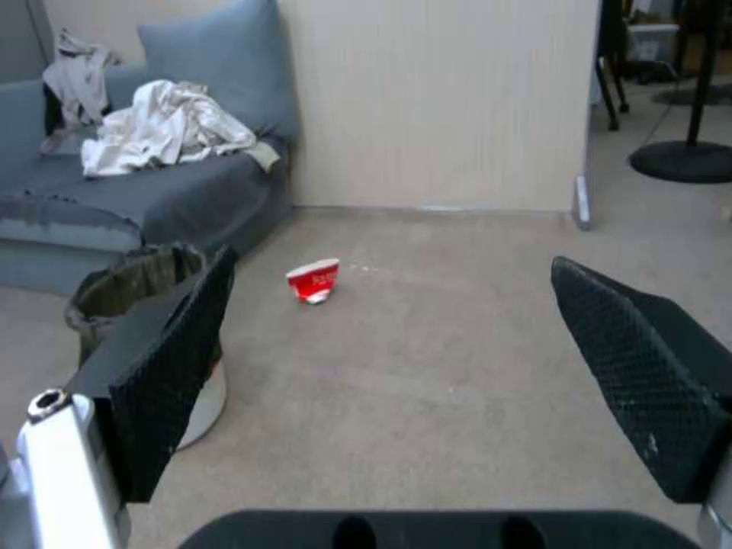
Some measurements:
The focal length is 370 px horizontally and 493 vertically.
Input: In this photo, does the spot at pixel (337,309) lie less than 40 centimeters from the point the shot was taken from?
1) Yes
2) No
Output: 2
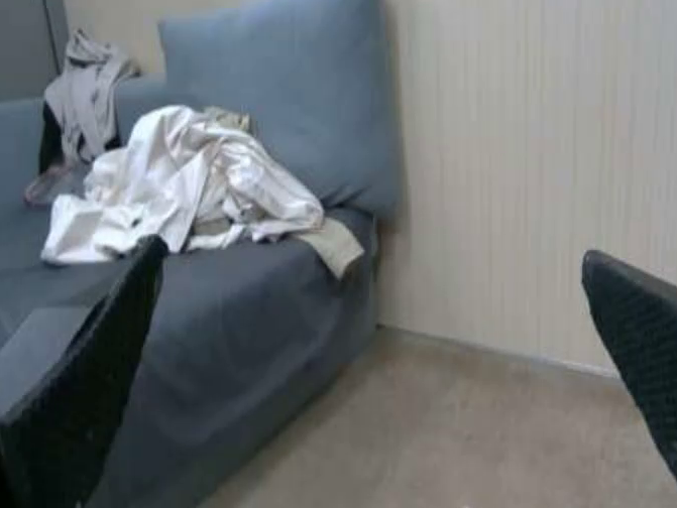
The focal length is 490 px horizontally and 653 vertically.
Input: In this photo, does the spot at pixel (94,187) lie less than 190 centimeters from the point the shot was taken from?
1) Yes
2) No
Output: 1
